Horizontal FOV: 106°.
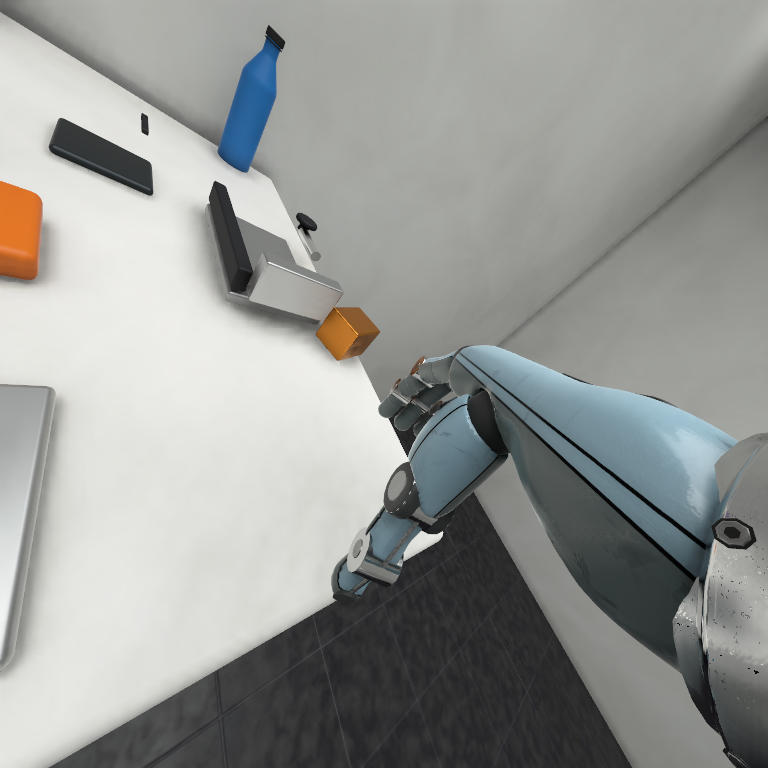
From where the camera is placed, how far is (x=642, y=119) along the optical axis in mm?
1027

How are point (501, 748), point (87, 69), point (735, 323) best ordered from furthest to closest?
point (735, 323)
point (501, 748)
point (87, 69)

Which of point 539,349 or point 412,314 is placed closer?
point 412,314

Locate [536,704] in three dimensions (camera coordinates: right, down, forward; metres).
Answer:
(0.692, 1.453, 1.302)

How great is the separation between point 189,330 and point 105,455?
0.131 m

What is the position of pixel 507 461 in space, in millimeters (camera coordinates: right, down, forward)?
(830, 521, 1931)

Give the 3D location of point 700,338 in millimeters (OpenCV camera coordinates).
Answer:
(1512, -217, 1372)

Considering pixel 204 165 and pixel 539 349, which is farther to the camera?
pixel 539 349

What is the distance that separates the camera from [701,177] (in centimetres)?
141.4

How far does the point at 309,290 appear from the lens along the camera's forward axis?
0.320 m

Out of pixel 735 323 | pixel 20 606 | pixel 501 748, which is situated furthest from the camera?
pixel 735 323

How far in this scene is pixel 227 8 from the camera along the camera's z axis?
0.495 metres

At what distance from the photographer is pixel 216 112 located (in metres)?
0.586

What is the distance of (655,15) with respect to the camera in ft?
2.550

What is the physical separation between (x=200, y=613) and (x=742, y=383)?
203.1 cm

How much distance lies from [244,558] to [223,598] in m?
0.021

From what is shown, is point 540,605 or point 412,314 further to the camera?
point 540,605

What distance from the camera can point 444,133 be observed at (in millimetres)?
795

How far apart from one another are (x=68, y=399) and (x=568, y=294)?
214.5 cm

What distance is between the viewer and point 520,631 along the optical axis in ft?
4.977

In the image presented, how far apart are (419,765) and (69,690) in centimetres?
136.2

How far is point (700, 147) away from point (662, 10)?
2.683 ft

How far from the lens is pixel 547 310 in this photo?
1839 mm
